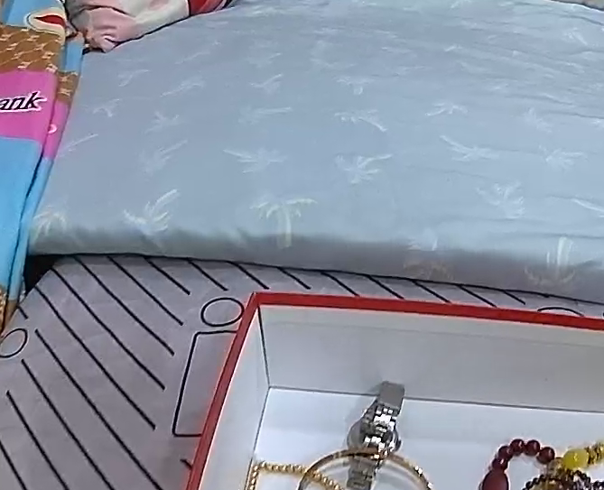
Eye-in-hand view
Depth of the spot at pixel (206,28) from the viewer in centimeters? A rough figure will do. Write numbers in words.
Seventy-nine centimetres

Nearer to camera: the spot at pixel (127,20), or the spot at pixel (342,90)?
The spot at pixel (342,90)

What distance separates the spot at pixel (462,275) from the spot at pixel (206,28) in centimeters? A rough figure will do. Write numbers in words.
Sixty-two centimetres

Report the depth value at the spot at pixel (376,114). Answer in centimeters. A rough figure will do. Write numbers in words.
Forty-nine centimetres

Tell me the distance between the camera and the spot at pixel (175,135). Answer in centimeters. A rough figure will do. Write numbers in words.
Forty-seven centimetres

